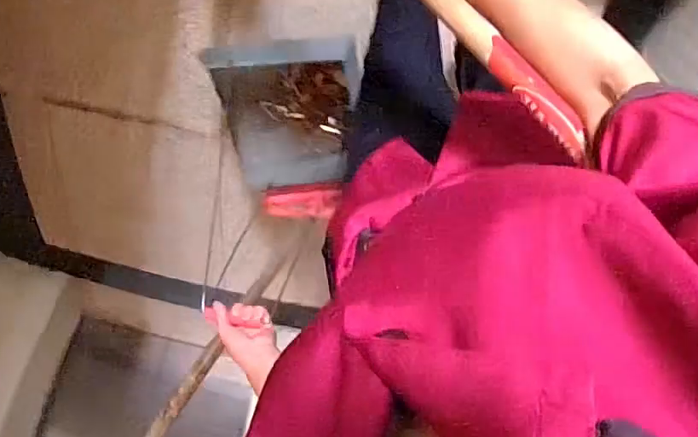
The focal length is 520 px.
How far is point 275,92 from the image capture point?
44.84 inches

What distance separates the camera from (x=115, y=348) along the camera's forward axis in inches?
73.01

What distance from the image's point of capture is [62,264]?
1982 mm

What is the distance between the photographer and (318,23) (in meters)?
1.202

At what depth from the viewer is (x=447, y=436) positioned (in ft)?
0.610

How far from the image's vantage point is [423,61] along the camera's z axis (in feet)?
2.278

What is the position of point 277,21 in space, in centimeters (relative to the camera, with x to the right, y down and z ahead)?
(-19.2, -47.0, 120.9)

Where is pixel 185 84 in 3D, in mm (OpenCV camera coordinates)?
(-452, -341, 1331)

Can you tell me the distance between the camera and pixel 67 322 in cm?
191.5

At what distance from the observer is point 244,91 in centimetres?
116.7

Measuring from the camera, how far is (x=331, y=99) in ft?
3.656

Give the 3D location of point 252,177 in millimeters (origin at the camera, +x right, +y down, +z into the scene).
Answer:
(-256, -103, 1356)
